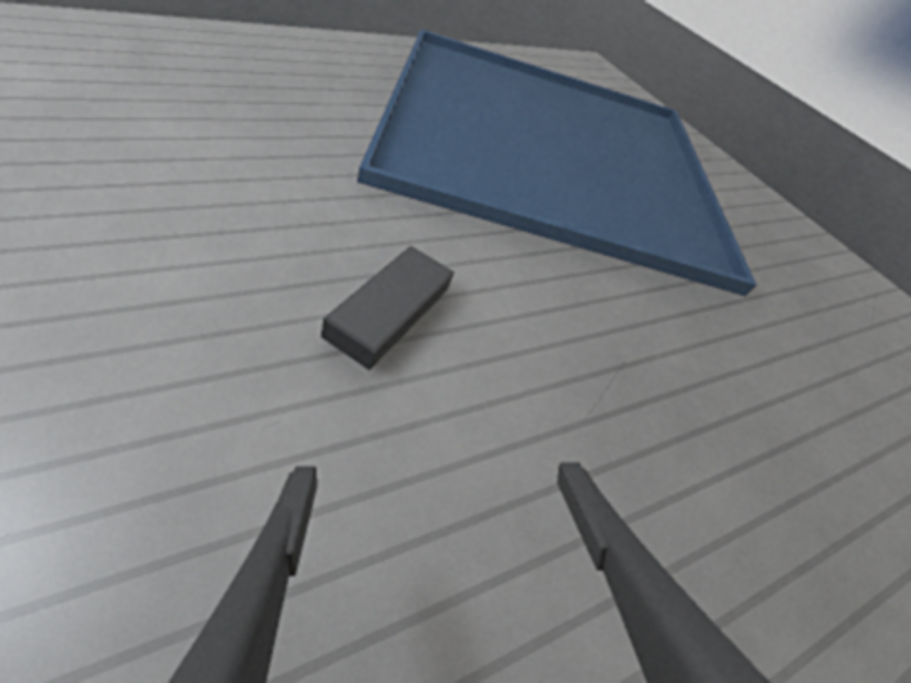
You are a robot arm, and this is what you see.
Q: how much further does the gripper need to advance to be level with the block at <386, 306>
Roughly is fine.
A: 13 centimeters
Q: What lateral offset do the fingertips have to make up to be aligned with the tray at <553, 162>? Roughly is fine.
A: right: 12 centimeters
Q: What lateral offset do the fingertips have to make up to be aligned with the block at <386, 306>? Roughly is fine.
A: left: 2 centimeters
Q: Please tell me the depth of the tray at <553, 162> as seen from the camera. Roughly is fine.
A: 45 centimeters
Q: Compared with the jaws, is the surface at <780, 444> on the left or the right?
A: right
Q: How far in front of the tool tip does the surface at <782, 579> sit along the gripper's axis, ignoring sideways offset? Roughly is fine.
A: 5 centimeters
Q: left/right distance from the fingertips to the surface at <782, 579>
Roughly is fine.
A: right: 17 centimeters
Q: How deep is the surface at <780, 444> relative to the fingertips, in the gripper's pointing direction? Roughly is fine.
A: 12 centimeters
